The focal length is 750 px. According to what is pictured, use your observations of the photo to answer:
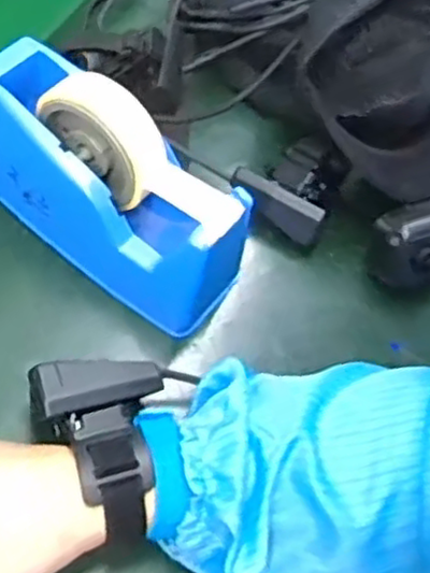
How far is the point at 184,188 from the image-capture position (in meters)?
0.437

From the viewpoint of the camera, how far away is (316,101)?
1.649ft

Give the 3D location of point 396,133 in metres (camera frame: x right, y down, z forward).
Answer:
(0.127, -0.109, 0.531)

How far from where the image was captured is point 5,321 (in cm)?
48.7

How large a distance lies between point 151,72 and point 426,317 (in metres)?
0.262

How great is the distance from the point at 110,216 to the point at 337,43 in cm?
22.6

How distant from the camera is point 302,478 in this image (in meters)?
0.391

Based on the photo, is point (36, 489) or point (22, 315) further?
point (22, 315)

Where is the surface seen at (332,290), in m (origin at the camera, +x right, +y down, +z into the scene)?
(0.079, 0.000, 0.527)

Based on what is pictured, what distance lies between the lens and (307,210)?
0.514 metres

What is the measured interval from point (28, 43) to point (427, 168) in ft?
0.942

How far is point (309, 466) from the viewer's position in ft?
1.282

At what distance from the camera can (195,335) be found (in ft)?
1.624

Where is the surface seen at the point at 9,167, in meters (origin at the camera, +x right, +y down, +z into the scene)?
(-0.134, -0.077, 0.471)

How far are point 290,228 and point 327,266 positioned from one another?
0.039m

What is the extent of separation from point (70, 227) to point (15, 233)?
0.174 feet

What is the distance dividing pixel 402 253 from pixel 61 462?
26.0cm

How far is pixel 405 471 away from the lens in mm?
395

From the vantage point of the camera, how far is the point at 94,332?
497 mm
